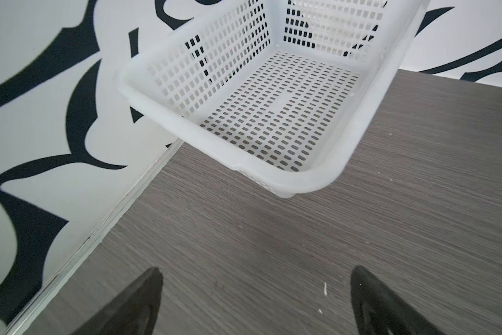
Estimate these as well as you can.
Report the distance the white perforated basket seen at column 285, row 179 lies ahead of the fingertips along the gripper's heading. Measure in inches. 2.1
is the gripper right of the white perforated basket seen at column 285, row 179
Return a boolean. False
Up or down, going by the wrist camera, to point the end effector at the white perforated basket seen at column 285, row 179? up
